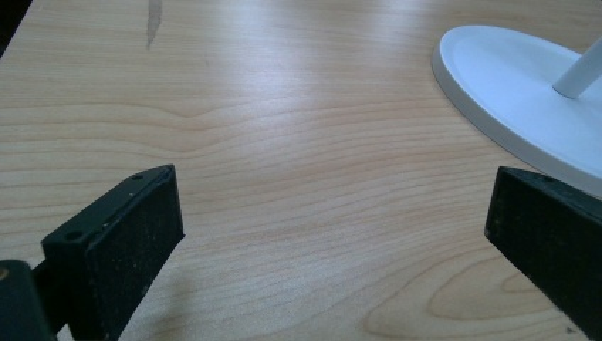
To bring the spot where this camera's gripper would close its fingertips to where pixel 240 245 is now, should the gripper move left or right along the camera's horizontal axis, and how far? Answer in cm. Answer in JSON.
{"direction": "left", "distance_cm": 3.4}

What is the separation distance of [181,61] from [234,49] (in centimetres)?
3.9

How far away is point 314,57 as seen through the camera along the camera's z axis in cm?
22.4

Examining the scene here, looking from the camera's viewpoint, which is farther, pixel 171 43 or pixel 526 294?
pixel 171 43

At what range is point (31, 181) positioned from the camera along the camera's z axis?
0.400 ft

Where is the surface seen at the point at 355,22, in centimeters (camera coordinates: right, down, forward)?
(5.0, -13.5, 27.9)

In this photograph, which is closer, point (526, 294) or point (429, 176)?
point (526, 294)

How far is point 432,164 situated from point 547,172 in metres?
0.08

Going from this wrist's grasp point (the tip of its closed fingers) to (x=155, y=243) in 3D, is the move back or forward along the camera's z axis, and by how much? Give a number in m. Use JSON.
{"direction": "back", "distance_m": 0.035}

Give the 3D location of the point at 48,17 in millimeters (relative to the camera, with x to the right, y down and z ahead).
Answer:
(-161, -97, 195)

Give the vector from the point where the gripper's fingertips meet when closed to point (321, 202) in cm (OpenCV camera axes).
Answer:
(-0.1, 1.3, 3.0)

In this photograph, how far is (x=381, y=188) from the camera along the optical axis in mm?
154

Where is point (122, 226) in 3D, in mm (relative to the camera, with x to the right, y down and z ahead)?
(-37, 12, 63)

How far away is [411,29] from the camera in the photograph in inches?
11.53

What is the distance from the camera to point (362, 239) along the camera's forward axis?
0.13 meters

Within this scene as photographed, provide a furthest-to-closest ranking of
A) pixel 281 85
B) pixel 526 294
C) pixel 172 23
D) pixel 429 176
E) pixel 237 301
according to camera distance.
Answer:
pixel 172 23
pixel 281 85
pixel 429 176
pixel 526 294
pixel 237 301

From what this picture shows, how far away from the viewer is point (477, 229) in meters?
0.15

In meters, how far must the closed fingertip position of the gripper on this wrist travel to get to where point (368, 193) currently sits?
0.05

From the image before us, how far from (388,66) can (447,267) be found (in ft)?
0.53

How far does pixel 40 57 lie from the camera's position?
0.17 m

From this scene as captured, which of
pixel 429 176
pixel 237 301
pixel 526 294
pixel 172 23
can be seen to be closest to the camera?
pixel 237 301

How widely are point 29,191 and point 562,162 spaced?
0.27 meters

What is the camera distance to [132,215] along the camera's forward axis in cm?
6.7

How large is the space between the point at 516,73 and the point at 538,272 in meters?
0.24

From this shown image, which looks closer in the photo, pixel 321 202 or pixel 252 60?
pixel 321 202

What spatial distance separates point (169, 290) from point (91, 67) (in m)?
0.14

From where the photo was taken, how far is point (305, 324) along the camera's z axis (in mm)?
106
